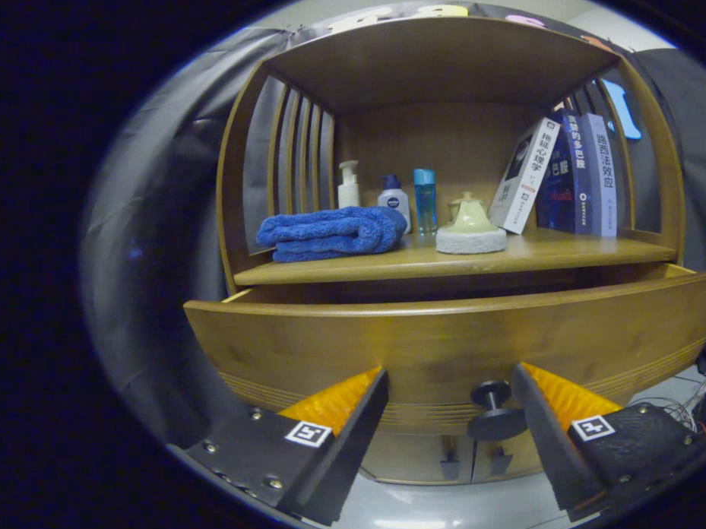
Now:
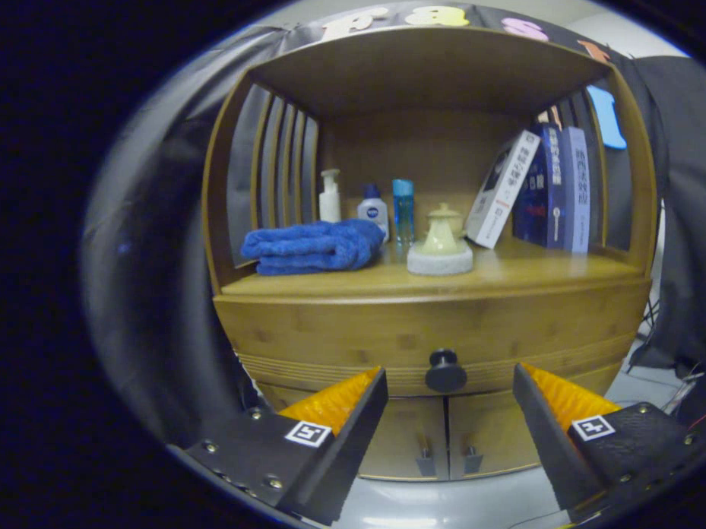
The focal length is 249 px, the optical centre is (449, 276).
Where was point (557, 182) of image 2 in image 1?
[581, 166]
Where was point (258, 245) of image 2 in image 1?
[275, 230]
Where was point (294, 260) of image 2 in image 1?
[313, 244]
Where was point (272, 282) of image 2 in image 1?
[289, 267]
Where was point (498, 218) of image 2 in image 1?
[524, 203]
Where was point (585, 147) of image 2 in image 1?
[605, 132]
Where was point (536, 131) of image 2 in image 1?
[555, 118]
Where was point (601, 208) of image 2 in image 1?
[626, 191]
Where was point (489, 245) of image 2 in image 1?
[516, 231]
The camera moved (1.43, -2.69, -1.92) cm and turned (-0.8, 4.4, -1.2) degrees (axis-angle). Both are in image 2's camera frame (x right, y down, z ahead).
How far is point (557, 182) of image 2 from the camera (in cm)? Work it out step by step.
Match in image 1: (581, 166)
Lens distortion: too large to triangulate
Estimated depth ≈ 37.4 cm
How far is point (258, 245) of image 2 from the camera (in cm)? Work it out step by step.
Match in image 1: (275, 230)
Lens distortion: too large to triangulate
Estimated depth ≈ 24.8 cm
